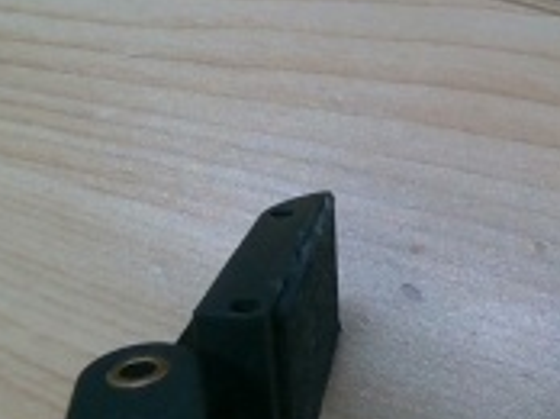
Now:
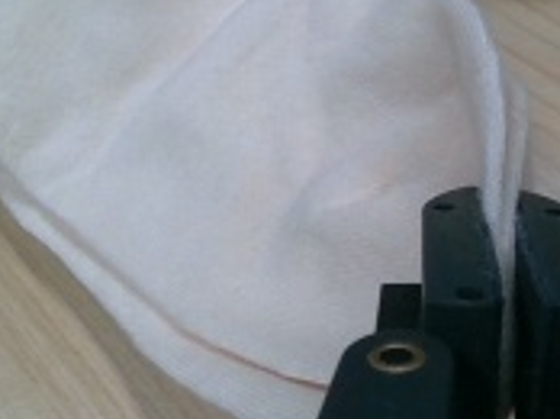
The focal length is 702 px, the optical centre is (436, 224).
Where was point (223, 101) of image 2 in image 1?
out of view
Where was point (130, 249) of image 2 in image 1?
out of view
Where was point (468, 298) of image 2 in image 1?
on the gripper
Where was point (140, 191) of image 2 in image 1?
out of view
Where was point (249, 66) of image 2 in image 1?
out of view
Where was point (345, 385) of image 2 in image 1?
on the gripper
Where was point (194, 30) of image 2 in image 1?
out of view
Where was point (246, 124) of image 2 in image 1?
out of view
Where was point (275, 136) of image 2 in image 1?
out of view
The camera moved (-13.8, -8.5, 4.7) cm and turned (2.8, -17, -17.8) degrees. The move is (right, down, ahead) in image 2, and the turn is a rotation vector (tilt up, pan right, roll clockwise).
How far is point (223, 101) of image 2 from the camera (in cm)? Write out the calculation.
Same point in image 1: out of view, so can't triangulate
Depth: about 14.3 cm
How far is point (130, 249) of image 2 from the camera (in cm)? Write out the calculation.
Same point in image 1: out of view, so can't triangulate
Depth: about 12.6 cm
